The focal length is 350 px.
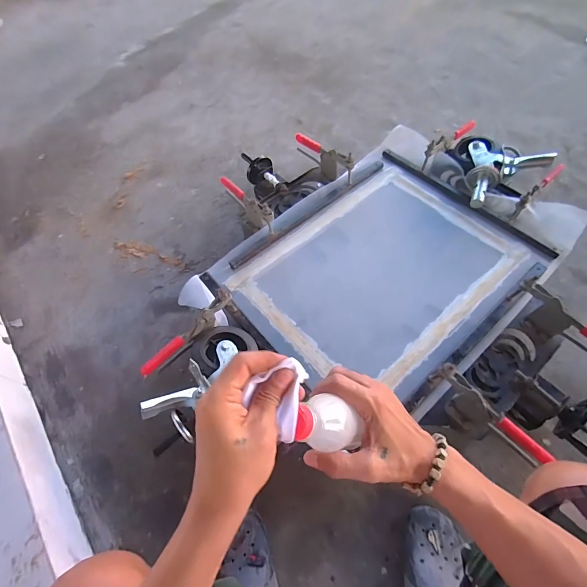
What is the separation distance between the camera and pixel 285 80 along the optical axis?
5.074 ft

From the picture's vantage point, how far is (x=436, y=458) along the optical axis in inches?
13.40

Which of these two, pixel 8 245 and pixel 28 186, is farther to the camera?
pixel 28 186

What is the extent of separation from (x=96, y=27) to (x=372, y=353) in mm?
2418

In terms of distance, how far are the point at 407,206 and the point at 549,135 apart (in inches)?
30.83

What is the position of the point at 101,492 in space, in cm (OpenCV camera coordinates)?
(-43.1, 44.6, 79.0)

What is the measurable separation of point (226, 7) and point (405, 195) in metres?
1.847

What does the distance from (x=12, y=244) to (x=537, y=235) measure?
66.27 inches

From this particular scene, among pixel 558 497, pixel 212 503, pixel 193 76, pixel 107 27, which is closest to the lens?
pixel 212 503

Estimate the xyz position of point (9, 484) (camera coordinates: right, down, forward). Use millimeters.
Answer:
(-537, 362, 665)

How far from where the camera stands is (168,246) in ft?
3.730

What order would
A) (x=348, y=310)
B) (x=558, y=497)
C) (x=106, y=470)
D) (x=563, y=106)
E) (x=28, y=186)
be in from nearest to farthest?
1. (x=558, y=497)
2. (x=106, y=470)
3. (x=348, y=310)
4. (x=28, y=186)
5. (x=563, y=106)

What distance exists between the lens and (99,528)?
29.83 inches

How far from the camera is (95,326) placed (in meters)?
1.013

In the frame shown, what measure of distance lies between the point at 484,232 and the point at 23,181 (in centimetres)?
164.3

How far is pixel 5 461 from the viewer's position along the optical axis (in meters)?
0.698

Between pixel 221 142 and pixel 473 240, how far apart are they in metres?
1.017

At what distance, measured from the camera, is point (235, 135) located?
1.429 metres

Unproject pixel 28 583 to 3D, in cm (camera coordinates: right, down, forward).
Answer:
(-45.1, 49.3, 59.8)

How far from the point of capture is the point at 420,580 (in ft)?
2.048

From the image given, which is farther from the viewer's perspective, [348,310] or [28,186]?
[28,186]

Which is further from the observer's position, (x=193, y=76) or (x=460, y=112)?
(x=193, y=76)

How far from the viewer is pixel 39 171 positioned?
4.506ft
